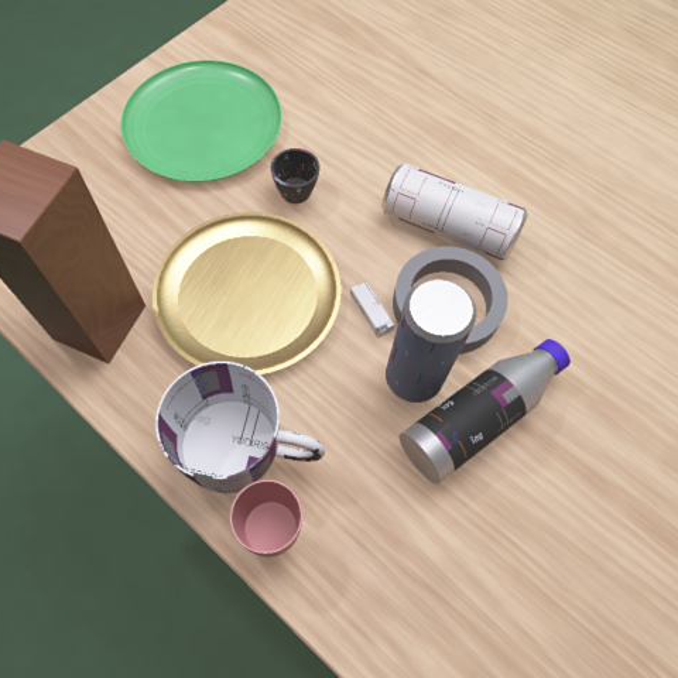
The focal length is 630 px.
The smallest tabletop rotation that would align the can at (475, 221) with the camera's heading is 69 deg.
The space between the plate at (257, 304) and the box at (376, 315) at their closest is 9 mm.
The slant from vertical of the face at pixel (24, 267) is 0 deg.
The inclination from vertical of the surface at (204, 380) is 3 deg.
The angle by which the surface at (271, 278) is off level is 0 deg.
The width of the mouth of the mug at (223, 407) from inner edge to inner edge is 91 mm.
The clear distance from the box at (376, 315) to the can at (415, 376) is 22 mm.
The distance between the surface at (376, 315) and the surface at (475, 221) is 130 mm.
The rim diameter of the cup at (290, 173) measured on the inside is 44 mm.
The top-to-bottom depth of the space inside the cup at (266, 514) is 57 mm.
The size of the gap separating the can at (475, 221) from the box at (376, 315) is 77 mm.
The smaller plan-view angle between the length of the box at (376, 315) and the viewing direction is 34 deg.
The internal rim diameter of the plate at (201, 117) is 174 mm.
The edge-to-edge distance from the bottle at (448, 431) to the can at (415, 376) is 12 mm.
